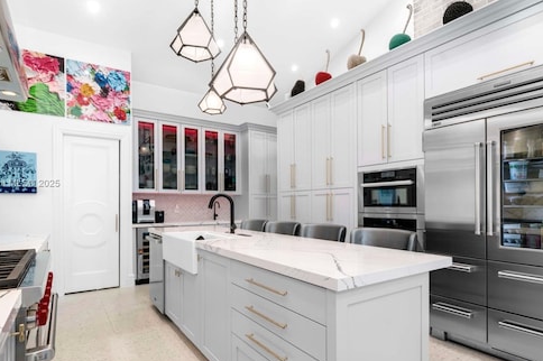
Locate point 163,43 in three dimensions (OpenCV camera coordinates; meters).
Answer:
(-1.50, -1.90, 4.63)

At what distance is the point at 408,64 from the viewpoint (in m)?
3.17

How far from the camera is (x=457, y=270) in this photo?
2608mm

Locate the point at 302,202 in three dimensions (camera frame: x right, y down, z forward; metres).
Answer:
(0.42, 0.30, 4.48)

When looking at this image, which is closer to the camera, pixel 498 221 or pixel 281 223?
pixel 498 221

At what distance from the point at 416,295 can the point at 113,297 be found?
367 cm

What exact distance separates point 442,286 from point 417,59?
2.03 m

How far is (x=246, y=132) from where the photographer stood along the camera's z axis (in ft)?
19.5

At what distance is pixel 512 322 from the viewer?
2.27 metres

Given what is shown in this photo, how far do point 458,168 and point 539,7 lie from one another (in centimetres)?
120

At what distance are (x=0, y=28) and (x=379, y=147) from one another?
3.08 m

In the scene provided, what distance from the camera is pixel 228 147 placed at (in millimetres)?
5921

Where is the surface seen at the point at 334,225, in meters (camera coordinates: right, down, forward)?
(0.55, 0.39, 2.84)

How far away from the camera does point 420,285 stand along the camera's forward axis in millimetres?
1523

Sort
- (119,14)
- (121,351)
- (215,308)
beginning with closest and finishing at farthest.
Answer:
(215,308) < (121,351) < (119,14)

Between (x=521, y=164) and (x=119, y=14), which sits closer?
(x=521, y=164)

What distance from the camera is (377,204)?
3459mm

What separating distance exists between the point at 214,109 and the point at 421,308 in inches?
105

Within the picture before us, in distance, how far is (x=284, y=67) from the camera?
5541mm

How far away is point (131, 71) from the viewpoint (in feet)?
16.5

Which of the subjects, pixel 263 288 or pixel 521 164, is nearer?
pixel 263 288

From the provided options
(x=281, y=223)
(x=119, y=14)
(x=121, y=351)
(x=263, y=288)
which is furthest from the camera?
(x=119, y=14)

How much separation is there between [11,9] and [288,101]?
3373 mm
